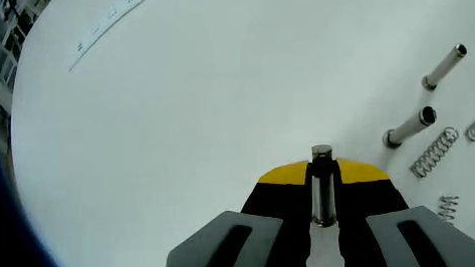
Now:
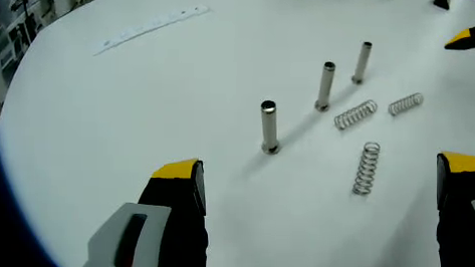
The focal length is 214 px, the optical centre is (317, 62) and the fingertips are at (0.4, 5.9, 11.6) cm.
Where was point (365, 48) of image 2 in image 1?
[454, 54]
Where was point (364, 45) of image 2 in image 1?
[454, 51]
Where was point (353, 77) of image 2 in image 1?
[426, 81]
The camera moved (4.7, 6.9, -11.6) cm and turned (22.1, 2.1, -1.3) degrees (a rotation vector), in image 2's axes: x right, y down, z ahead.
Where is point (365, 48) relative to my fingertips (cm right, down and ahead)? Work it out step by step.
Match in image 1: (454, 54)
Lens distortion: large, but it mostly cancels out here
With the camera's turn undone = (454, 54) rotated by (-22.1, -2.1, 1.3) degrees = (451, 142)
Shift in y = 142 − 48 = 94 px
Pixels from centre = 142 − 62 = 80 px
Depth = (focal length × move down − pixels from centre × move ahead) / shift = (214 × 6.9 − 80 × (-11.6)) / 94 = (1476.6 − (-928)) / 94 = 2404.6 / 94 = 25.6 cm
Right of the camera = (x − centre x) × depth / focal length = (365 − 317) × 25.6 / 214 = 5.7 cm
Down from the camera = (y − centre y) × depth / focal length = (48 − 62) × 25.6 / 214 = -1.7 cm
From the fingertips = (right, down, depth) − fingertips = (5.7, -1.7, 25.6) − (0.4, 5.9, 11.6) = (5.3, -7.6, 14.0) cm
Between the fingers? no
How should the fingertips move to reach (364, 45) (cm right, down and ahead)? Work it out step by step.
Match in image 1: (454, 51)
Lens distortion: large, but it mostly cancels out here
With the camera's turn undone = (454, 51) rotated by (-22.1, -2.1, 1.3) degrees = (450, 139)
Shift in y = 139 − 45 = 94 px
Pixels from centre = 139 − 62 = 77 px
Depth = (focal length × move down − pixels from centre × move ahead) / shift = (214 × 6.9 − 77 × (-11.6)) / 94 = (1476.6 − (-893.2)) / 94 = 2369.8 / 94 = 25.2 cm
Right of the camera = (x − centre x) × depth / focal length = (364 − 317) × 25.2 / 214 = 5.5 cm
Down from the camera = (y − centre y) × depth / focal length = (45 − 62) × 25.2 / 214 = -2.0 cm
From the fingertips = (right, down, depth) − fingertips = (5.5, -2.0, 25.2) − (0.4, 5.9, 11.6) = (5.1, -7.9, 13.6) cm
Between the fingers? no
